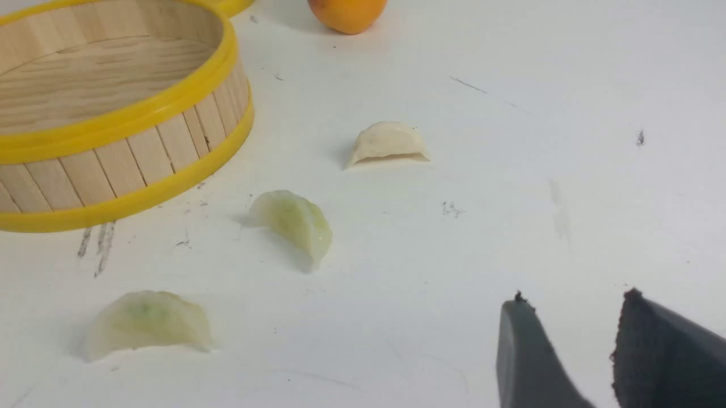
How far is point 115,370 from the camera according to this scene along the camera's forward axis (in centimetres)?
24.8

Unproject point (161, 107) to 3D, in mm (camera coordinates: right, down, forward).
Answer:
(-126, -63, 306)

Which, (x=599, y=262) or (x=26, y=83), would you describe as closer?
(x=599, y=262)

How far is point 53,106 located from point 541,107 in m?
0.364

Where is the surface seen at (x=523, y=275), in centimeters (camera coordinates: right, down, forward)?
(7.9, 3.3, 27.4)

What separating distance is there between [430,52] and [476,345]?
1.007 ft

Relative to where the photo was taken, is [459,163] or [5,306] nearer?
[5,306]

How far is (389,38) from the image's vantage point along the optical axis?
0.497 metres

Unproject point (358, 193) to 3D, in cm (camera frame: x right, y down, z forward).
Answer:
(-1.0, -1.3, 33.2)

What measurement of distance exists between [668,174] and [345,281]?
216mm

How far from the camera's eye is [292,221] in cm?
29.3

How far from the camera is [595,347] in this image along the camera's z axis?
240 millimetres

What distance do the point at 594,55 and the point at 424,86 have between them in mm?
152

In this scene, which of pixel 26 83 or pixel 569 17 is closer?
pixel 26 83

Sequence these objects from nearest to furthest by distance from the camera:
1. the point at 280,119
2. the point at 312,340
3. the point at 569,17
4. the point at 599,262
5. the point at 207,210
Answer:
the point at 312,340 → the point at 599,262 → the point at 207,210 → the point at 280,119 → the point at 569,17

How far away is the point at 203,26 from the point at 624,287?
36.4 cm

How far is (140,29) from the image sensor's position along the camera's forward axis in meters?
0.451

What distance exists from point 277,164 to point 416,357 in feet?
0.590

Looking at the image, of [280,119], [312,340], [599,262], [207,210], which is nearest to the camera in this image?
[312,340]

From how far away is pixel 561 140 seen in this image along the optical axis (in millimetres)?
359

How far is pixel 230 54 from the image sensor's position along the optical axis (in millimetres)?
354

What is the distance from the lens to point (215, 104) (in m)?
0.340

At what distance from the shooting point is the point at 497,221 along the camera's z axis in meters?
0.305
